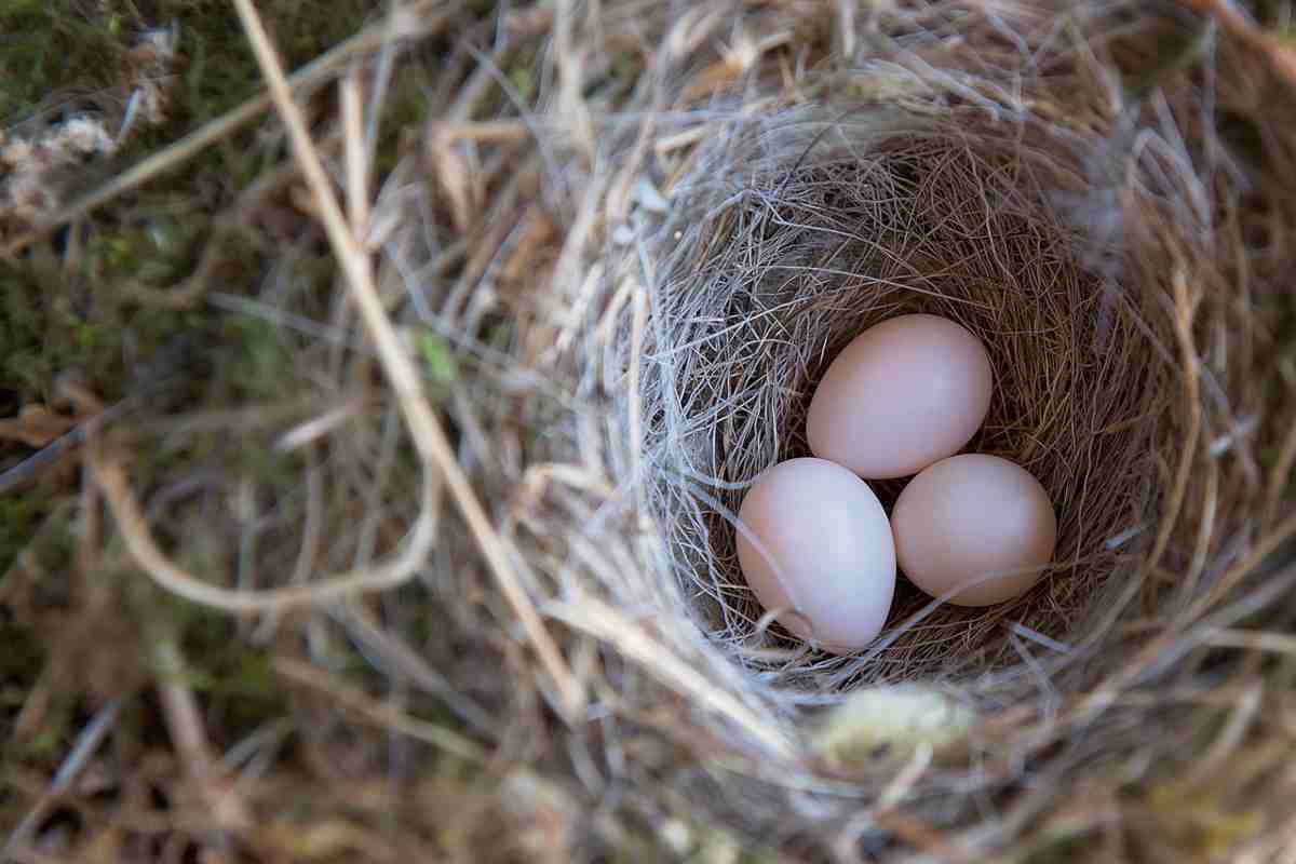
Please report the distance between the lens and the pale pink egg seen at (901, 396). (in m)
Maybe 0.124 m.
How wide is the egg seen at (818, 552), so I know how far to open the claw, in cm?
Around 1.4 cm across.
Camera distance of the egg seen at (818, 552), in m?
Depth: 0.117 m.
